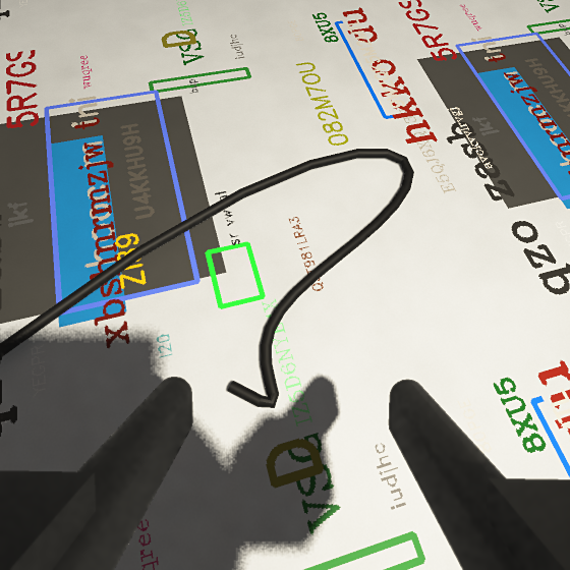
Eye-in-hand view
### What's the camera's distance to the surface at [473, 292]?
22.9 cm.

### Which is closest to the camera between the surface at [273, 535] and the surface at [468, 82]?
The surface at [273, 535].

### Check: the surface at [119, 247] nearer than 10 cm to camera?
No.

